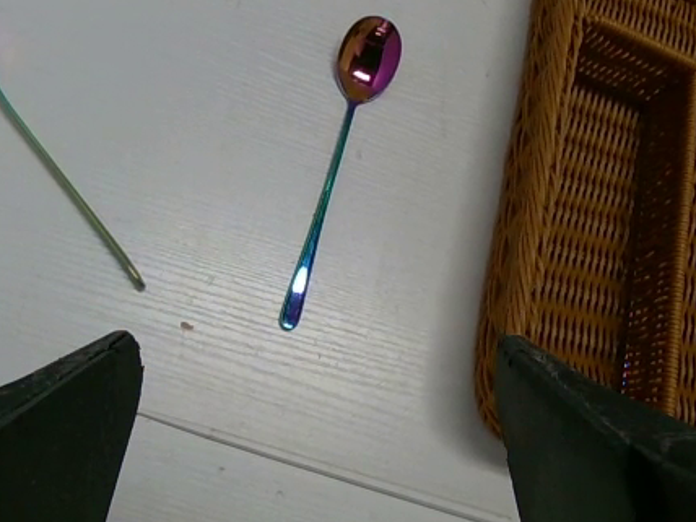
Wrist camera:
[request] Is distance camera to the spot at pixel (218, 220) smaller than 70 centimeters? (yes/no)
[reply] Yes
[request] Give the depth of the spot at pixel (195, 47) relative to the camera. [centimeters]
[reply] Roughly 40.0 centimeters.
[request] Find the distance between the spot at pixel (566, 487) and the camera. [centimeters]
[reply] It's 10.2 centimeters away.
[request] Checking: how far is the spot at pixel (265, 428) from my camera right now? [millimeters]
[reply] I'd say 353 millimeters.
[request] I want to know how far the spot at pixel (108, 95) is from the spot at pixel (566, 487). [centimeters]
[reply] Best guess: 35.4 centimeters.
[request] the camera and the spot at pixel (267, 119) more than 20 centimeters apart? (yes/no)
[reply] Yes
